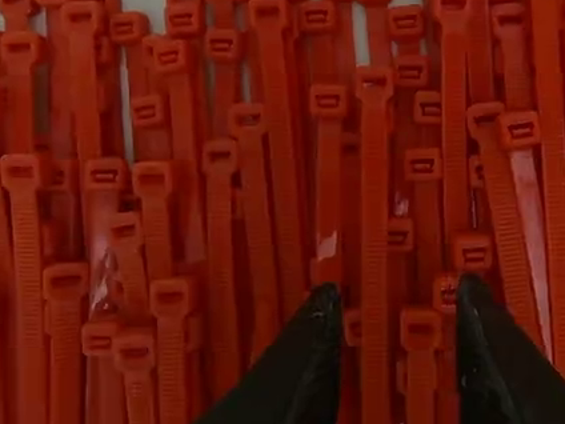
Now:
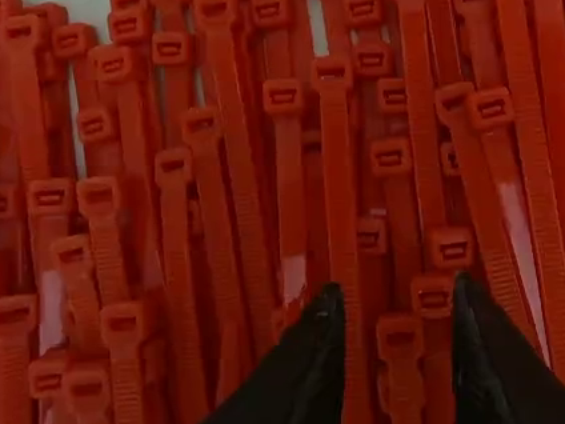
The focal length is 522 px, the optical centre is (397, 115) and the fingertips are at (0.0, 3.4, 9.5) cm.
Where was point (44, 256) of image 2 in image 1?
[96, 229]
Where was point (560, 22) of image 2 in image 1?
out of view
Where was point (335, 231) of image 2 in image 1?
[368, 230]
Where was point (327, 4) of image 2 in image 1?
[371, 14]
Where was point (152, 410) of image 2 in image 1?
[192, 374]
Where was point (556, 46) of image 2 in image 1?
out of view
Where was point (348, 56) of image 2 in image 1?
[390, 67]
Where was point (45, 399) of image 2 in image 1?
[96, 357]
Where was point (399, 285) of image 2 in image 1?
[422, 281]
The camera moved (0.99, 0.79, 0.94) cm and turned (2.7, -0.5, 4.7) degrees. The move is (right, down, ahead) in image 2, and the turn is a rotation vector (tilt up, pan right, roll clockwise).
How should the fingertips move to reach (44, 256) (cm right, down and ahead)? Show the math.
Same point in image 1: (96, 229)
Lens distortion: small
Corrected for the turn = (96, 229) rotated by (-2.7, 0.5, -4.7) degrees = (110, 279)
Parallax in x = 110 − 44 = 66 px
Pixels from centre = 110 − 397 = -287 px
Depth = (focal length × move right − pixels from centre × move ahead) / parallax = (522 × 0.99 − (-287) × 0.94) / 66 = (516.78 − (-269.78)) / 66 = 786.56 / 66 = 11.9 cm
Right of the camera ≈ -8.2 cm
Down from the camera ≈ 3.3 cm
Offset = (right, down, depth) − fingertips = (-8.2, 3.3, 11.9) − (0.0, 3.4, 9.5) = (-8.2, -0.1, 2.4) cm
Between the fingers? no
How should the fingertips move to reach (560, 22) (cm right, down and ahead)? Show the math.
Same point in image 1: out of view, so can't triangulate
Estimated depth ≈ 11.0 cm
Right of the camera = (x − centre x) × depth / focal length = (560 − 397) × 11.0 / 522 = 3.4 cm
Down from the camera = (y − centre y) × depth / focal length = (22 − 115) × 11.0 / 522 = -2.0 cm
Offset = (right, down, depth) − fingertips = (3.4, -2.0, 11.0) − (0.0, 3.4, 9.5) = (3.4, -5.4, 1.5) cm
Between the fingers? no
